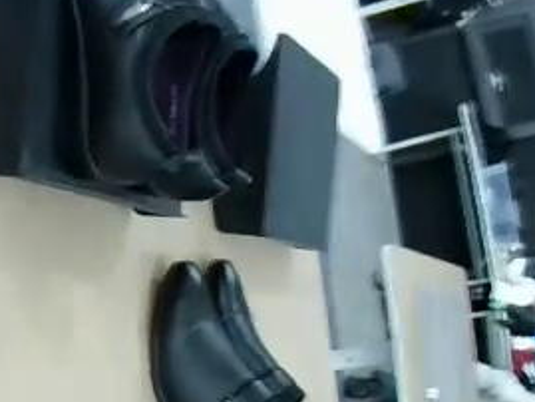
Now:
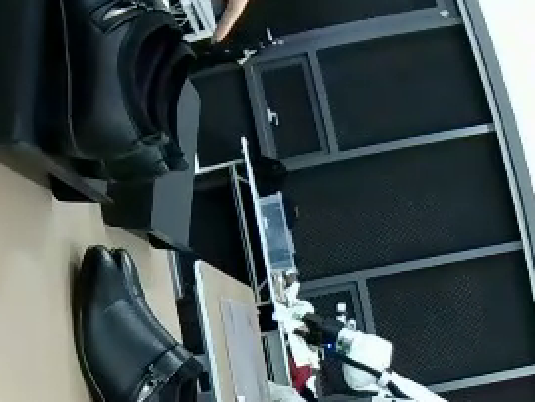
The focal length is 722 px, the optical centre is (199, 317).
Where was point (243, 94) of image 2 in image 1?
[463, 59]
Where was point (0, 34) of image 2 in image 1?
[11, 54]
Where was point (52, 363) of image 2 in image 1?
[112, 396]
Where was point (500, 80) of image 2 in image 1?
out of view
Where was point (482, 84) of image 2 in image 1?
out of view
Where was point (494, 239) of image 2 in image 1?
out of view
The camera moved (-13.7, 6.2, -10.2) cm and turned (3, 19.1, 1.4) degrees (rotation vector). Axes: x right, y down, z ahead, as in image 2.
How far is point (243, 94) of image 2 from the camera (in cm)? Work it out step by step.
Match in image 1: (463, 59)
Lens distortion: too large to triangulate
Estimated depth ≈ 518.8 cm
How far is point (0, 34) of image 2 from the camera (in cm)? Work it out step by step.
Match in image 1: (11, 54)
Lens distortion: too large to triangulate
Estimated depth ≈ 52.6 cm
